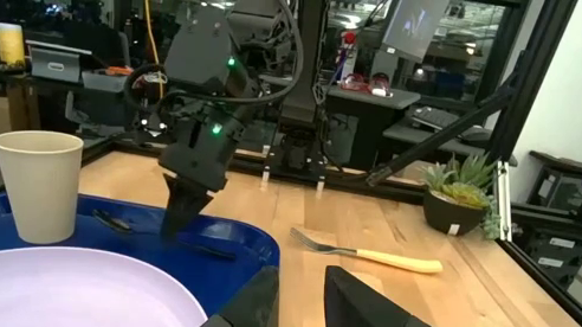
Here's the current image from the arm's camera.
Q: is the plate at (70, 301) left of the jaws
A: Yes.
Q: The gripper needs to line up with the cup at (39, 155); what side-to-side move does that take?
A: Left by 23.3 cm.
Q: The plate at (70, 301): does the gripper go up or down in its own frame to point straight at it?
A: Down.
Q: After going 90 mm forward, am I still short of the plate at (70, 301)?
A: Yes.
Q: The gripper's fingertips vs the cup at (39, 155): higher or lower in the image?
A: Lower.
